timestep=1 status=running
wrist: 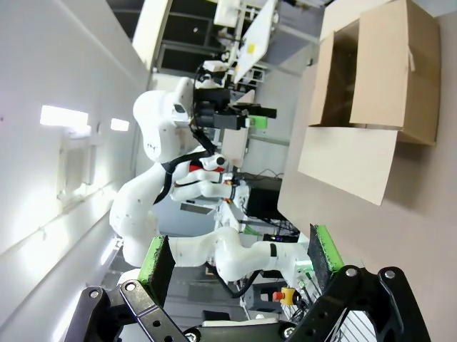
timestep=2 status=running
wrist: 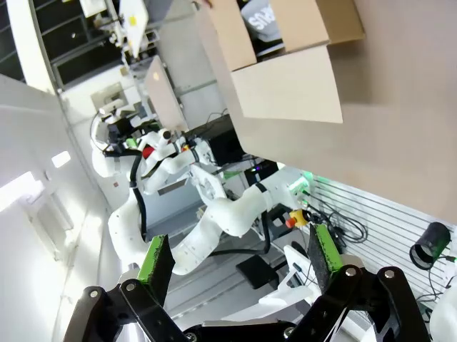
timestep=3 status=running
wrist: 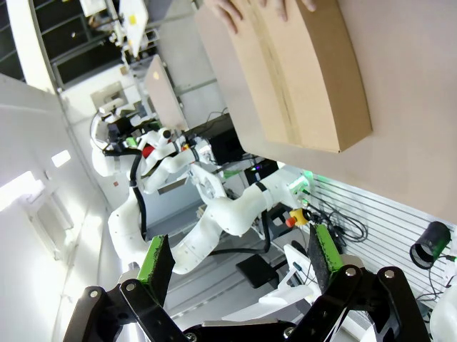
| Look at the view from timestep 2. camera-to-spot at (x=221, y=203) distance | 95 centimetres |
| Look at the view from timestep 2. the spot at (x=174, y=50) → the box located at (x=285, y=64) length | 390 centimetres |
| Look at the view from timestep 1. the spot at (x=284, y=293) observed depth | 102 centimetres |
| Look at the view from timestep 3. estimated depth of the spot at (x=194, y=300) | 368 centimetres |
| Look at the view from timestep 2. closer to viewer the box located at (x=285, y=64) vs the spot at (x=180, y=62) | the box located at (x=285, y=64) |
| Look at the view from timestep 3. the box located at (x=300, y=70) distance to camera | 41 centimetres |
